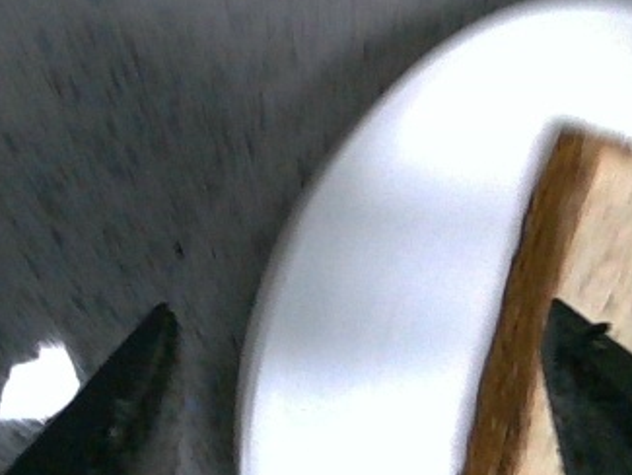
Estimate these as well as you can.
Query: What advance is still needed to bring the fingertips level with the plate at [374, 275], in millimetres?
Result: ~55 millimetres.
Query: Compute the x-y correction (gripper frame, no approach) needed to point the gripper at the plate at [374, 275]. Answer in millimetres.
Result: It's 10 millimetres to the right and 32 millimetres down.
